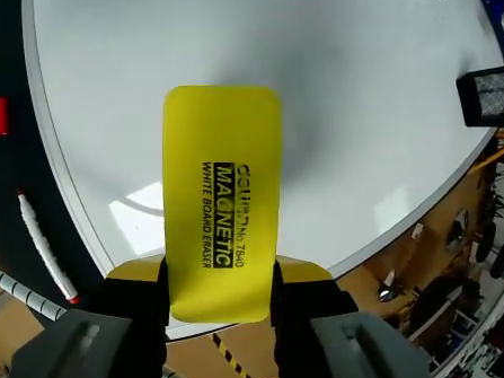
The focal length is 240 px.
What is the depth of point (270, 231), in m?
0.088
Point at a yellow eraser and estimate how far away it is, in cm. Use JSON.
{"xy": [222, 130], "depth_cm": 8.8}
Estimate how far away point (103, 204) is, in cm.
17.8
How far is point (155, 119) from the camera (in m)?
0.176
